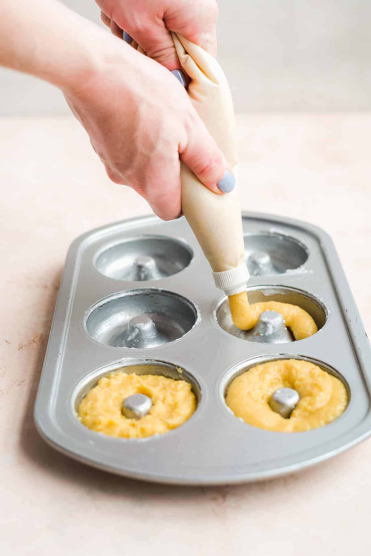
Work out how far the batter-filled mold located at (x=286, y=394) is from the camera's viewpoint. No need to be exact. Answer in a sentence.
The range from the camera to the batter-filled mold located at (x=286, y=394) is 24 inches.
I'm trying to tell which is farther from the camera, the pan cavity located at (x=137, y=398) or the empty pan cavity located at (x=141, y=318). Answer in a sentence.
Comparing the empty pan cavity located at (x=141, y=318) and the pan cavity located at (x=137, y=398), the more distant object is the empty pan cavity.
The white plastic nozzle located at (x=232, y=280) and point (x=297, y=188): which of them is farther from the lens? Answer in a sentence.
Ranking the white plastic nozzle located at (x=232, y=280) and point (x=297, y=188) by depth, the farther comes out as point (x=297, y=188).
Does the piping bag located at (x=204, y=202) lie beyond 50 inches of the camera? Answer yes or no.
no
